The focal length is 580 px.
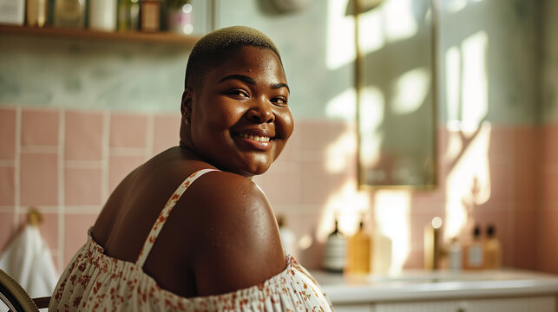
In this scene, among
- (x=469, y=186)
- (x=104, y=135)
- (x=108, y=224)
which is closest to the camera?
(x=108, y=224)

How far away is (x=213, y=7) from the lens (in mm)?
2254

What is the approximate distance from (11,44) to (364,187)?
1.46 metres

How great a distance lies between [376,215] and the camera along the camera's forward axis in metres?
2.46

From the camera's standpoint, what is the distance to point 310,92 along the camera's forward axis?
7.84 feet

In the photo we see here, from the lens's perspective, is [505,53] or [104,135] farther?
[505,53]

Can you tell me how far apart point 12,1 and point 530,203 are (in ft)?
7.51

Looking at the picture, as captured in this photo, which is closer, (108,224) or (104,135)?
(108,224)

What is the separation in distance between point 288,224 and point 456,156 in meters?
0.81

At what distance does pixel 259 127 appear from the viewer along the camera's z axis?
72 centimetres

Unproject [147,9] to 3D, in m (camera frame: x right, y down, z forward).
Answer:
(-0.47, -0.53, 2.11)

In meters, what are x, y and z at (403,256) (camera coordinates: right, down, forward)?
(0.53, 0.43, 2.48)

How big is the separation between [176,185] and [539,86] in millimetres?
2412

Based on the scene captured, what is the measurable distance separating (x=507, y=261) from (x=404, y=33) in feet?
3.70

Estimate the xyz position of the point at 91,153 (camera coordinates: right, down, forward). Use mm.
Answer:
(-694, -8, 2158)

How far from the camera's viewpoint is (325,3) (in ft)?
7.89

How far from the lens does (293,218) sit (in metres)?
2.37

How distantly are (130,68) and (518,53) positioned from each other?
1.71m

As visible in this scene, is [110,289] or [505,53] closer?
[110,289]

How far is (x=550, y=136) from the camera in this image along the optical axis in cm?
262

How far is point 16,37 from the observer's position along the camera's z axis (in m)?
2.10

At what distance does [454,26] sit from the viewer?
101 inches

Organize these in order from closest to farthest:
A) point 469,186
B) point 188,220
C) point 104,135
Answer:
point 188,220, point 104,135, point 469,186
